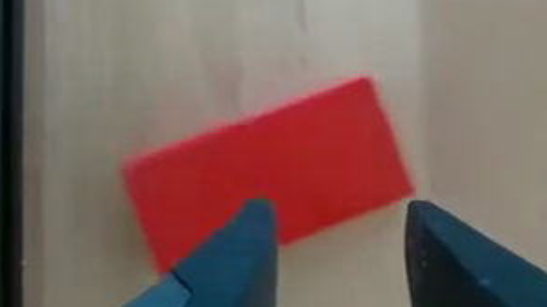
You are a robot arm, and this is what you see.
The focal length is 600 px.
Prompt: From the viewpoint of this shot, is the point at (46, 118) under 10 cm away?
Response: Nope

Prompt: Tell me the distance from the viewpoint to the point at (498, 302).
Response: 6.8 cm

Prompt: The point at (260, 52) is how far from the camera?
Response: 14.9 cm

